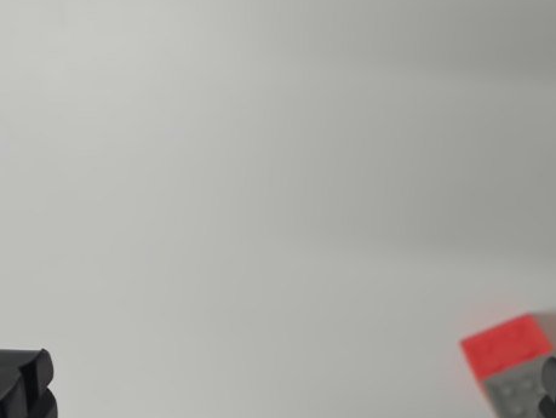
Prompt: Check whether the camera can see a red cube. Return a boolean.
Response: True

Prompt: Depth of the grey block from the viewer, in centimetres? A rough figure will do. Say it as you would aloud.
Response: Thirty-six centimetres.

Prompt: Range to the spot at pixel x=476, y=84, in centimetres? A rough figure will do. Say it as you would aloud.
Response: Thirty-nine centimetres.

Prompt: Check whether the camera can see a white table. Return a boolean.
Response: True

